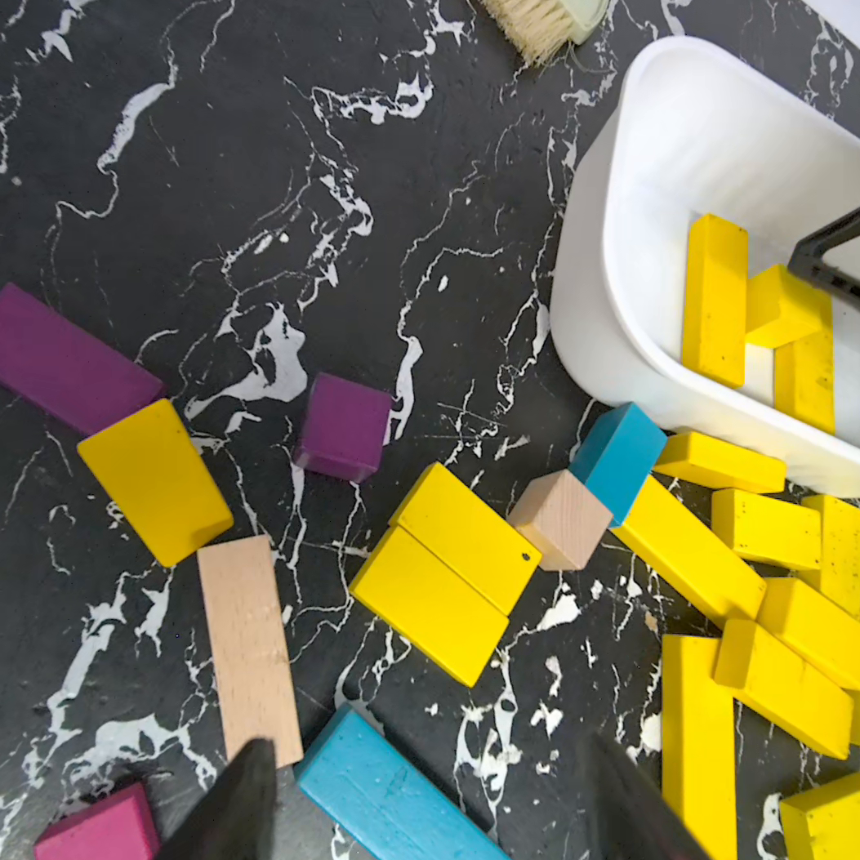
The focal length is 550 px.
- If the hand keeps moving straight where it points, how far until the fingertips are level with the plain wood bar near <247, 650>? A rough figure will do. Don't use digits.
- three inches
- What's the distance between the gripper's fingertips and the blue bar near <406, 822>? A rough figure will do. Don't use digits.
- five inches
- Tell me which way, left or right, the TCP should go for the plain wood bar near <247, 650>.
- left
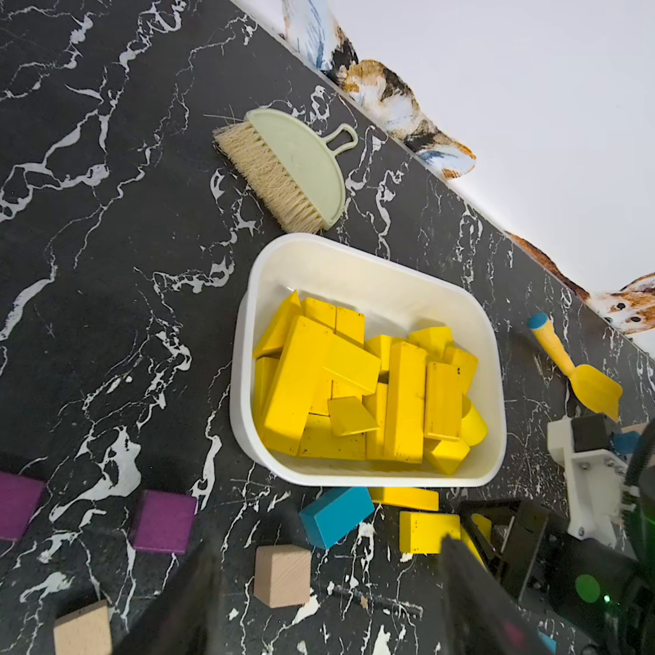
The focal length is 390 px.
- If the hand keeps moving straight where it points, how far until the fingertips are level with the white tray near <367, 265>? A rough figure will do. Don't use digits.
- ten inches
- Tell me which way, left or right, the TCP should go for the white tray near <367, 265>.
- right
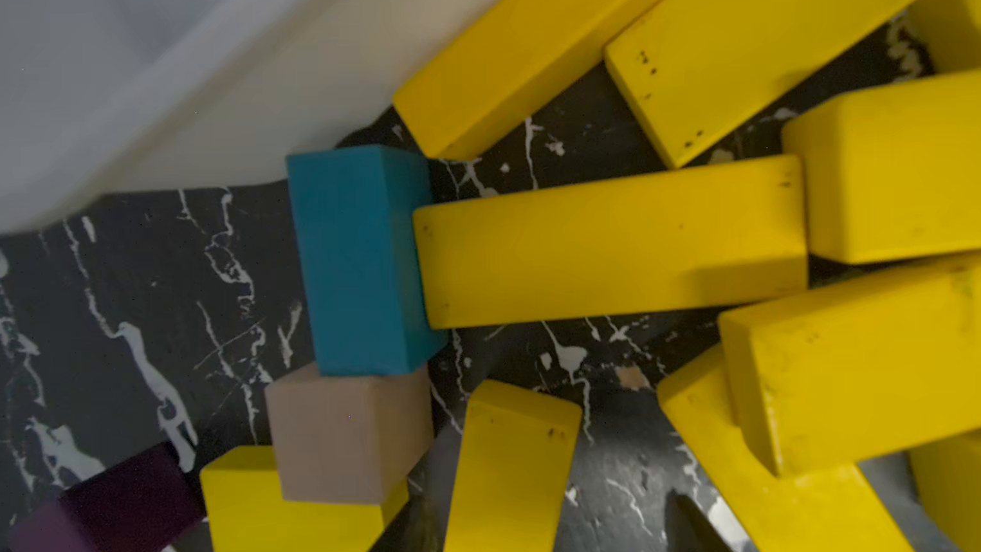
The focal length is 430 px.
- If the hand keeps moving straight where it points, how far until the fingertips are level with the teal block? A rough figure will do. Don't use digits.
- one inch
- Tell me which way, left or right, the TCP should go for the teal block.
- left
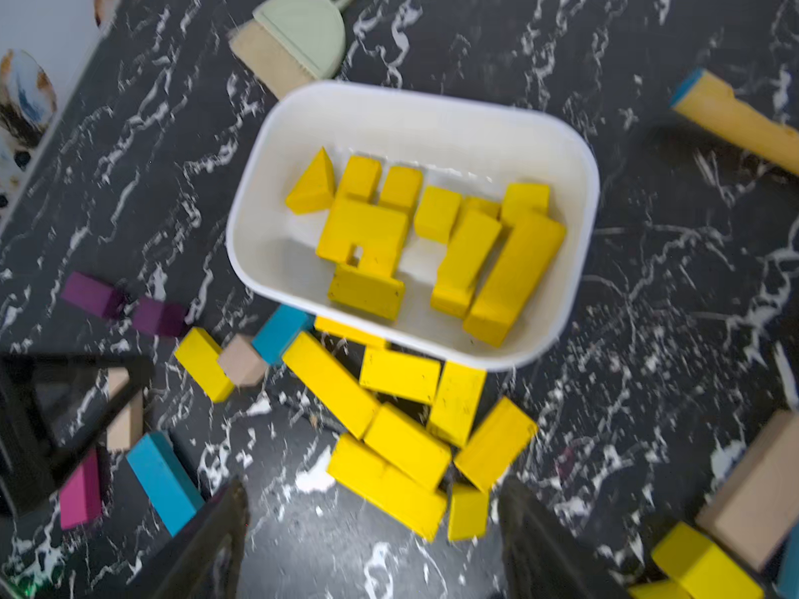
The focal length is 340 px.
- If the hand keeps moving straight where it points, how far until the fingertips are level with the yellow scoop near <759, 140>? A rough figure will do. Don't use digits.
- eight inches
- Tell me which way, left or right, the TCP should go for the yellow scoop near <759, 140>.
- right
